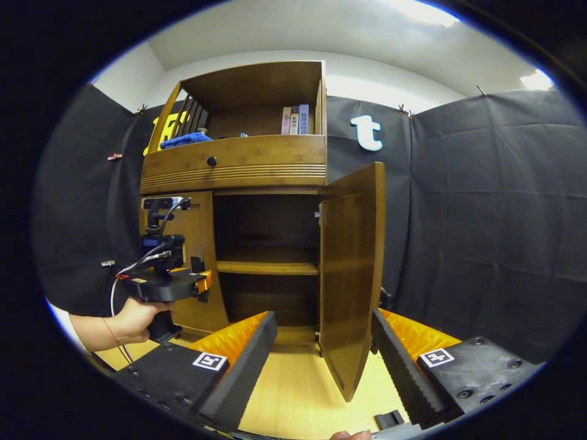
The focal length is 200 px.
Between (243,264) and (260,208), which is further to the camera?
(260,208)

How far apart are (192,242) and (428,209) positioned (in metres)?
1.12

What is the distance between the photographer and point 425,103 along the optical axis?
1.04 m

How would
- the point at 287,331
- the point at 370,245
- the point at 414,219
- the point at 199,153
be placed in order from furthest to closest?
the point at 414,219, the point at 287,331, the point at 199,153, the point at 370,245

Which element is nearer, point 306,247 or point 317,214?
point 317,214

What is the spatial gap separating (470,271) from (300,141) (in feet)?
3.17

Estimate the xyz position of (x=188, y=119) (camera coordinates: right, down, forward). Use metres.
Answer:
(-0.491, -0.505, 0.676)

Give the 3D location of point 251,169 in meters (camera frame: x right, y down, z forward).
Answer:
(-0.106, -0.141, 0.466)

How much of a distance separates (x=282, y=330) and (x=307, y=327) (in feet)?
0.31

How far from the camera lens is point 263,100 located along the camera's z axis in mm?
767

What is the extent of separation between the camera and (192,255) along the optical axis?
478 mm

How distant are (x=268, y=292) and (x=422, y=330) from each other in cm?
87.2

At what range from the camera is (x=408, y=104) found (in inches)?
41.11

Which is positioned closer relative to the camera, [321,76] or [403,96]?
[321,76]

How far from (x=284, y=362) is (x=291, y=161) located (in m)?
0.70

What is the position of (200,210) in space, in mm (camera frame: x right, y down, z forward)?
(-245, -29, 471)

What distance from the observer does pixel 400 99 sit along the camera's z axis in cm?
104.6

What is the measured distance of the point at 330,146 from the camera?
1003 millimetres

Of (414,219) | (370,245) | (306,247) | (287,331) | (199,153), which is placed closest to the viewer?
(370,245)

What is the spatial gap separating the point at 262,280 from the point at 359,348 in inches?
28.47

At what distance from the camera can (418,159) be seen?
0.98 meters

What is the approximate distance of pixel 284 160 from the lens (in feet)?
1.52

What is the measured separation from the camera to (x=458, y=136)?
0.67 m
